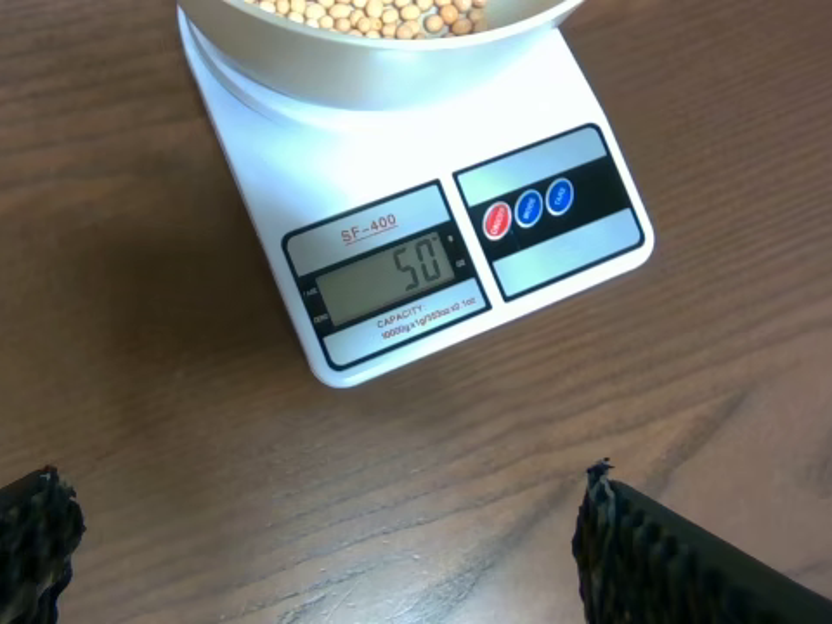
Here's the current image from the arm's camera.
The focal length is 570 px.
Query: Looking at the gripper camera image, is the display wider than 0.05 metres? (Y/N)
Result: N
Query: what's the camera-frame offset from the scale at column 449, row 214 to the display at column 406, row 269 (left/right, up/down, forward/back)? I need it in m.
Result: left 0.018 metres, then down 0.022 metres, then back 0.004 metres
